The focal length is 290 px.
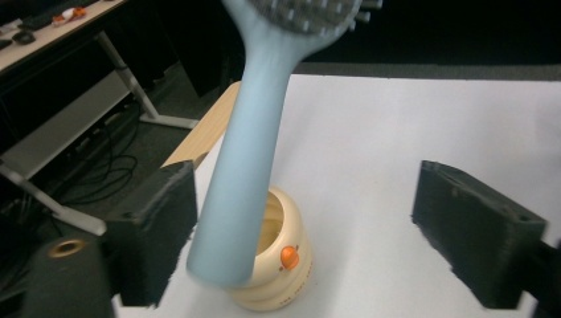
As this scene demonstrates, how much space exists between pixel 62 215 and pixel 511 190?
1.760m

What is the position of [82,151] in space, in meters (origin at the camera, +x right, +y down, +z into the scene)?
(-1.284, -0.047, 1.851)

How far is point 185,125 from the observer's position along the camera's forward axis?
5.893 feet

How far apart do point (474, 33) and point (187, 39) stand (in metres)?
1.313

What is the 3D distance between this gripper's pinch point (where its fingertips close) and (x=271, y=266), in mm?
152

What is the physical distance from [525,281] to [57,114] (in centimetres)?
181.2

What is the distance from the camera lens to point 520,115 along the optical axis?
405 mm

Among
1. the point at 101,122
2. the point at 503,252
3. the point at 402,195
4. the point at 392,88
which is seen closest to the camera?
the point at 503,252

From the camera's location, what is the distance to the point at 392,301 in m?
0.282

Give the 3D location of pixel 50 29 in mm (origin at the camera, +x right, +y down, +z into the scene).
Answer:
(-855, -481, 1061)

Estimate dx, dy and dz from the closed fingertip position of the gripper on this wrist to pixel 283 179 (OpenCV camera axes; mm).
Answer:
(-5, 22, 307)

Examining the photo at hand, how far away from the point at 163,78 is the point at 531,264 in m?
2.573

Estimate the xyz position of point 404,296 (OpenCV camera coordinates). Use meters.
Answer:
(0.123, 0.136, 0.284)

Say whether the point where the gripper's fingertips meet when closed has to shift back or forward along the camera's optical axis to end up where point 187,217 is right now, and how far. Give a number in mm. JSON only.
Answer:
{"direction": "back", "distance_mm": 32}

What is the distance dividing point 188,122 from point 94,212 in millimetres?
719

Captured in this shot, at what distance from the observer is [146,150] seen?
5.661ft

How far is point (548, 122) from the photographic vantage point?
1.265 ft

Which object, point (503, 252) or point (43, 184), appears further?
point (43, 184)

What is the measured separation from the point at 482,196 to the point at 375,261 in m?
0.266

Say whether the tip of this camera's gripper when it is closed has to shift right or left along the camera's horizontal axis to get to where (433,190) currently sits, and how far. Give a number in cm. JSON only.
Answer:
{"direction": "right", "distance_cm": 3.6}

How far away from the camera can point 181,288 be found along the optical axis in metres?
0.339

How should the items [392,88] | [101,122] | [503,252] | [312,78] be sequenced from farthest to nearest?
[101,122] → [312,78] → [392,88] → [503,252]

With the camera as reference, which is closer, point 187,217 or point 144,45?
point 187,217

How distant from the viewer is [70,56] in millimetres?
1472

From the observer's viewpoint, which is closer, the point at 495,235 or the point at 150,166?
the point at 495,235

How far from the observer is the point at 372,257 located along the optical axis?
316 mm

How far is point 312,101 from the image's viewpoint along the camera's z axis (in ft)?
1.758
